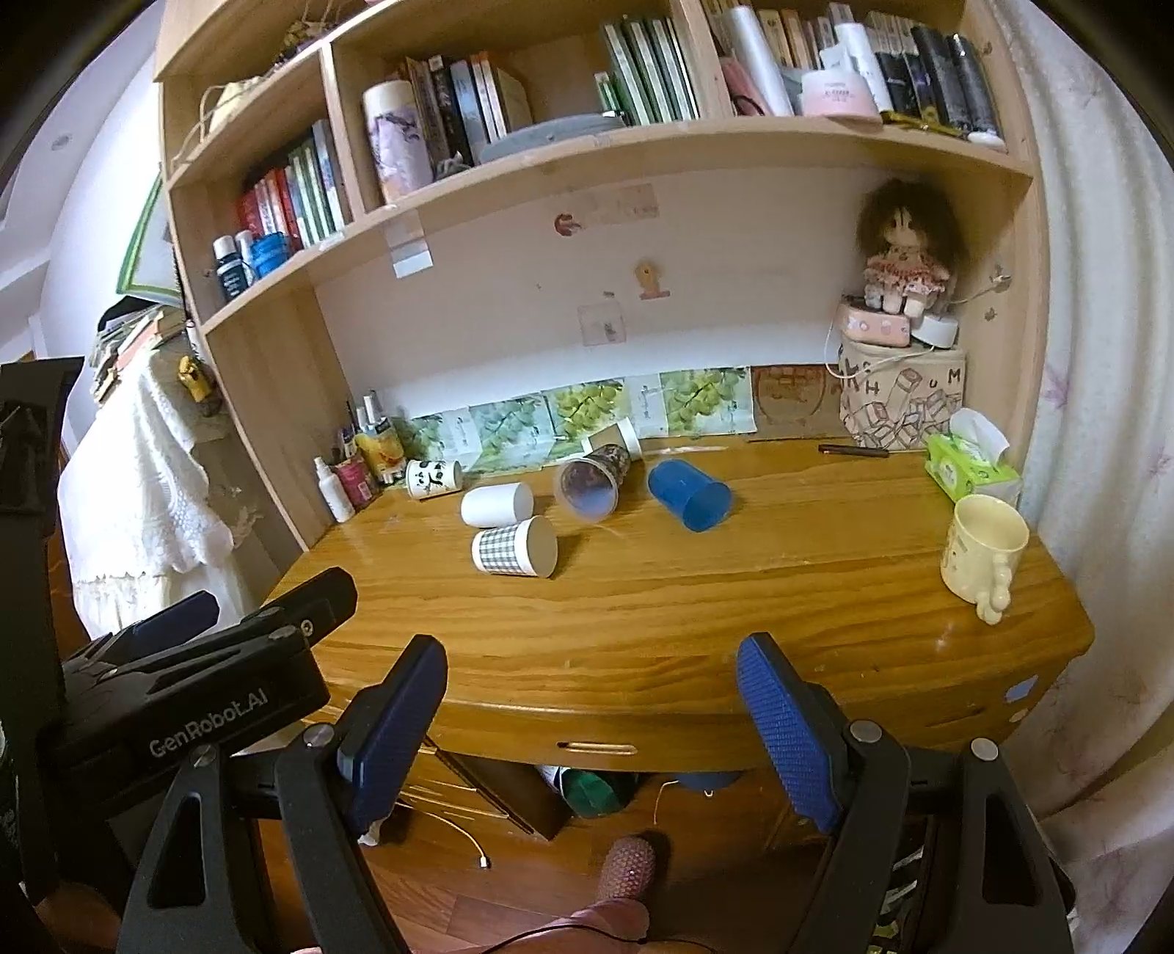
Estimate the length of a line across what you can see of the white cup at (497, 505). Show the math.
Real span: about 10.1 cm
Opposite edges: (461, 510), (532, 501)
Apparent span = sqrt((532 - 461)^2 + (510 - 501)^2) = 72 px
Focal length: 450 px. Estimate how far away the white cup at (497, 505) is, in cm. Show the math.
Depth = focal length * real span / apparent span = 450 * 10.1 / 72 = 63.1 cm
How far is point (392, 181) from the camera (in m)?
0.36
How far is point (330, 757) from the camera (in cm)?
6.7
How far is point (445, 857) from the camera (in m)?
0.83
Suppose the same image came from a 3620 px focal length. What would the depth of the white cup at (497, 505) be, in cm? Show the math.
Depth = focal length * real span / apparent span = 3620 * 10.1 / 72 = 507.8 cm
